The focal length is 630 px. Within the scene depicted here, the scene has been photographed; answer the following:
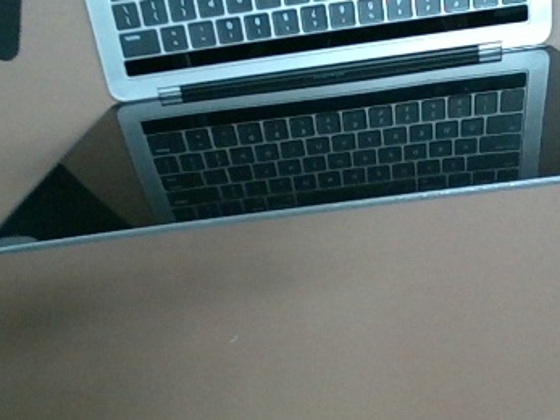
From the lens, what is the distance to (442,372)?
0.510 meters

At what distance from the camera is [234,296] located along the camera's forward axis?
0.497 m

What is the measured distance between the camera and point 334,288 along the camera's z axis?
489 mm

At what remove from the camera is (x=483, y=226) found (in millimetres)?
465

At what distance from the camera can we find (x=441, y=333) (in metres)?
0.498

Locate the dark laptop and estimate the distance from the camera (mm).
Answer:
(333,149), 314 mm

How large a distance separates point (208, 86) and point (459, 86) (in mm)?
170

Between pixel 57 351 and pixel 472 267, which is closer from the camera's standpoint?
pixel 472 267

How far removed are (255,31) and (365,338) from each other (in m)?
0.252

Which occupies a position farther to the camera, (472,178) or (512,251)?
(512,251)

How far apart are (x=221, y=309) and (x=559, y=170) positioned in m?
0.314

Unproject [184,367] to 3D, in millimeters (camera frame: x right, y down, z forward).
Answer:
(-79, 131, 522)

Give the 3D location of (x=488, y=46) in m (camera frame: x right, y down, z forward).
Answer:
(0.140, -0.110, 0.416)

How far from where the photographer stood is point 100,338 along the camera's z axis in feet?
1.696

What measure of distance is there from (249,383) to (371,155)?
29.3cm

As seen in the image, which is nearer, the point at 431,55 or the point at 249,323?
the point at 431,55

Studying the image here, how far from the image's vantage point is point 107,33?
429 millimetres

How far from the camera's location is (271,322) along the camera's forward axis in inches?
19.79
